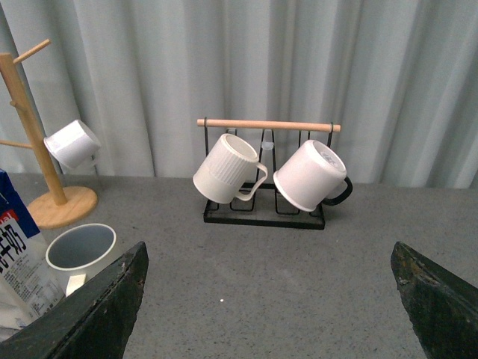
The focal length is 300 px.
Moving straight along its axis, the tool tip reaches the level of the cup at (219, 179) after 35.1 cm.
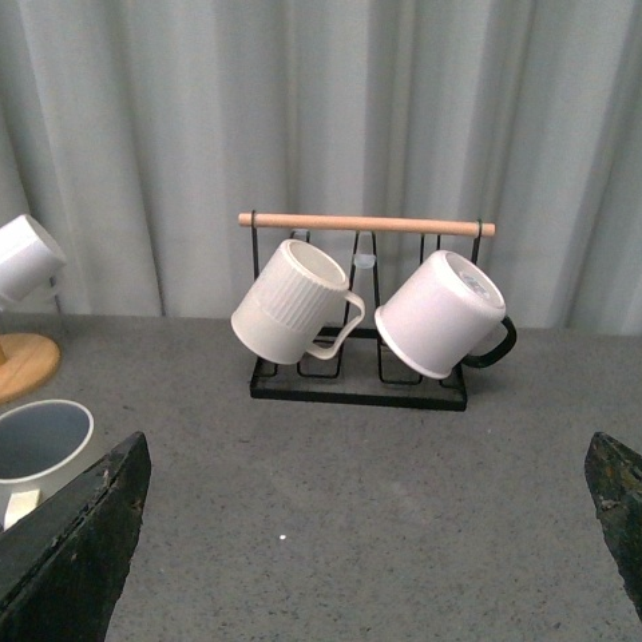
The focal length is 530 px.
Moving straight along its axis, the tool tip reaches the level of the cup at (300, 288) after 35.1 cm.
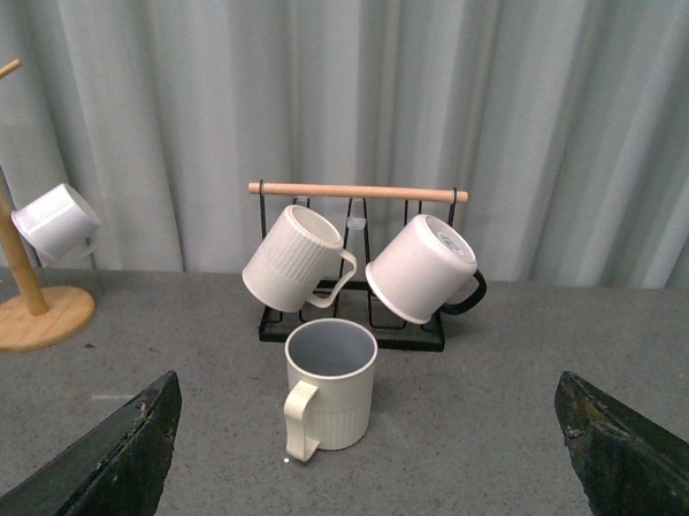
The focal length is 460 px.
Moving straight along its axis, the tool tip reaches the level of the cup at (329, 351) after 28.6 cm.
